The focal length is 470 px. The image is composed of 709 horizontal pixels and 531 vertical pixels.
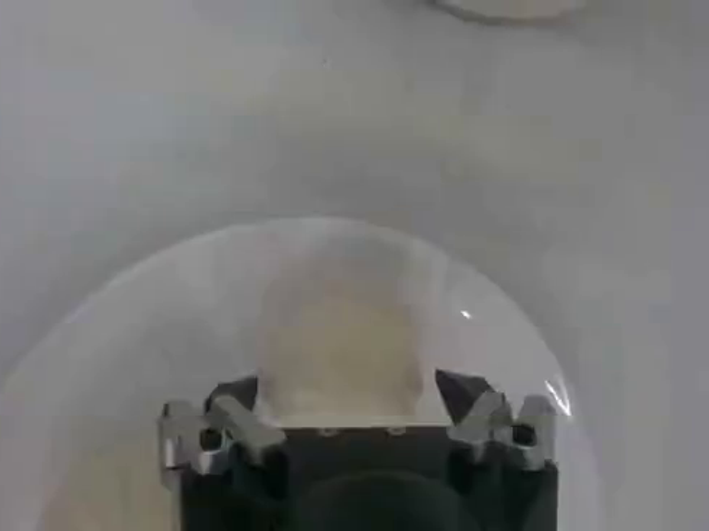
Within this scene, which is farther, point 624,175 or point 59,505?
point 624,175

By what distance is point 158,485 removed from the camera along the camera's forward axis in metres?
0.20

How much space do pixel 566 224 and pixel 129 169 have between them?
0.25 meters

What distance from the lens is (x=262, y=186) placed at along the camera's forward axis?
23.5 centimetres

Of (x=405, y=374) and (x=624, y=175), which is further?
(x=624, y=175)

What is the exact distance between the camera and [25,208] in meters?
0.20

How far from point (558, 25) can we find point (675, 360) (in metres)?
0.23

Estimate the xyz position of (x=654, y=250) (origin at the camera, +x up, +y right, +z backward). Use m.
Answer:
(0.010, 0.198, -0.320)

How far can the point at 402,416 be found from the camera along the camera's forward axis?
24.2 centimetres

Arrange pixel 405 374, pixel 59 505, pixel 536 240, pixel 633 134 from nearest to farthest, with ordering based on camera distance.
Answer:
pixel 59 505 → pixel 405 374 → pixel 536 240 → pixel 633 134

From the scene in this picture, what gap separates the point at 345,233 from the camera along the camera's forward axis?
22.0 centimetres

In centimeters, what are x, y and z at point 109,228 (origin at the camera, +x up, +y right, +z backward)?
(1.7, -11.3, -20.9)

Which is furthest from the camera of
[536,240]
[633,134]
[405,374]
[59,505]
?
[633,134]

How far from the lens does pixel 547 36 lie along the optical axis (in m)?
0.31

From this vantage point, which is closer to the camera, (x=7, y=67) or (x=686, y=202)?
(x=7, y=67)

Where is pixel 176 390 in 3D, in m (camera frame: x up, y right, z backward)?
(-0.056, -0.080, -0.206)

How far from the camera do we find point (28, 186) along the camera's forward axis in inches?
7.85

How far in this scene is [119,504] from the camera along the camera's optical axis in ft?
0.64

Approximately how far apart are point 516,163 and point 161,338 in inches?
8.74

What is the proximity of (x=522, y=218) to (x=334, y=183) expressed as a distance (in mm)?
118

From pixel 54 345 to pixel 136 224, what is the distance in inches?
2.51

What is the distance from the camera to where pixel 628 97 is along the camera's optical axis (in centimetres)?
32.5

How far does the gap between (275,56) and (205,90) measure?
0.04m
